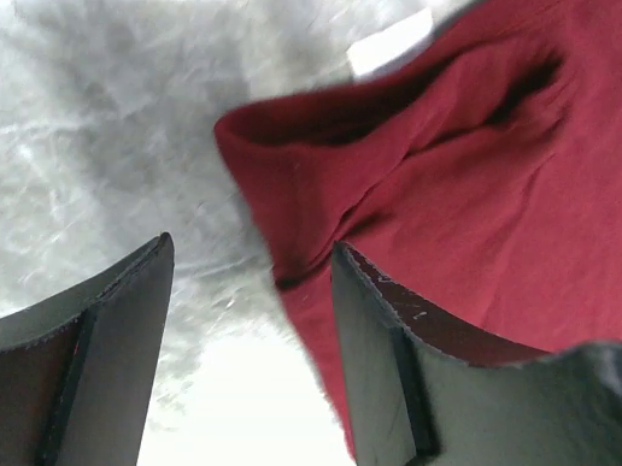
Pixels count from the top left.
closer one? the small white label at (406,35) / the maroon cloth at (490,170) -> the small white label
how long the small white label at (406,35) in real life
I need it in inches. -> 1.3 inches
